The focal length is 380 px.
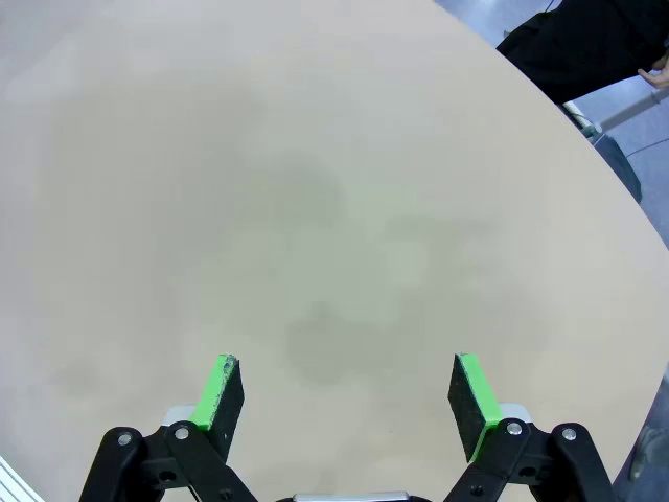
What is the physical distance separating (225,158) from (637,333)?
0.429 metres

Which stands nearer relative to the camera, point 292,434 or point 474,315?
point 292,434

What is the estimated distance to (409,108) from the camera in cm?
28.3

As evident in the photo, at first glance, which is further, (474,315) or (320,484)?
(474,315)

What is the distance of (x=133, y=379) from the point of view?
0.228 m

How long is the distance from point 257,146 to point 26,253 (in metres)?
0.201

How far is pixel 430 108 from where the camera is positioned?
286 mm

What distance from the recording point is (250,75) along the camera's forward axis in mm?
265

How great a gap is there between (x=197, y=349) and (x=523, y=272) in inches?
10.10

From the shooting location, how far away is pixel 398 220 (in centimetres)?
27.1

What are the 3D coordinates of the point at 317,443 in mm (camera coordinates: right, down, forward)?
(-13, 130, 244)

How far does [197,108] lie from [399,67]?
168mm

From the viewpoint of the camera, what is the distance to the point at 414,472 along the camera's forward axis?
252mm

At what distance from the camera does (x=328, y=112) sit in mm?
272

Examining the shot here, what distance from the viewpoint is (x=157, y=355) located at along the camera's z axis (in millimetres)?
233

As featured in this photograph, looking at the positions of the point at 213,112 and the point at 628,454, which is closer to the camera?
the point at 213,112

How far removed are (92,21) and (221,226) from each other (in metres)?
0.247

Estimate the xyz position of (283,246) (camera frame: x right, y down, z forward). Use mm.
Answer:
(-35, -8, 256)

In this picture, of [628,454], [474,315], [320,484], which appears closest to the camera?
[320,484]

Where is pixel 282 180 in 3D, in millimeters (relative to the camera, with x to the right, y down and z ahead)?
(-37, -55, 260)

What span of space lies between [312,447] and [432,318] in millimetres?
127

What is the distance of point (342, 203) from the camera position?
0.871ft

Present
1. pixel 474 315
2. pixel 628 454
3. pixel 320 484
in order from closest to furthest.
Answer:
pixel 320 484, pixel 474 315, pixel 628 454
